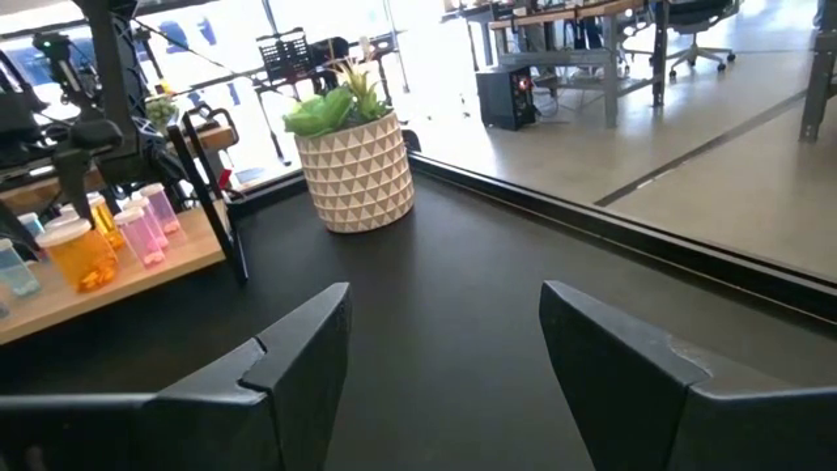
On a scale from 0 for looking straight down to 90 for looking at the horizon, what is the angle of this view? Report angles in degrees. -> 63°
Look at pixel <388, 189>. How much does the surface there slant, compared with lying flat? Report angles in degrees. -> 87°
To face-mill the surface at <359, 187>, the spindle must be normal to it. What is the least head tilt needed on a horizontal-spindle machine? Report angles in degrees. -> 2°
